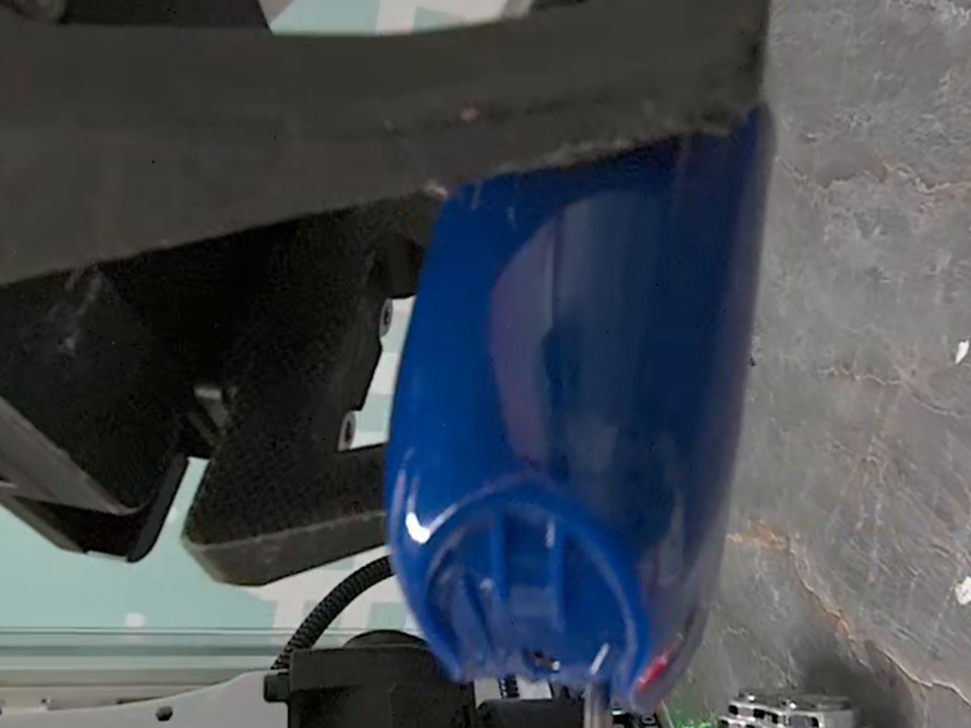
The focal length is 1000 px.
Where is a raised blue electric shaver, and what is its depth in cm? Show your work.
Location: (564, 382)
Opposite edges: (401, 361), (740, 414)
Apparent span = √((740 - 401)² + (414 - 361)²) = 343 px
True span ≈ 3.0 cm
Distance = focal length · true span / apparent span = 1000 · 3.0 / 343 = 8.7 cm
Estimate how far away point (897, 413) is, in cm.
30.1
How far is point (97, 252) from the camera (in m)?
0.089
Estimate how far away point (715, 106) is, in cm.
9.0
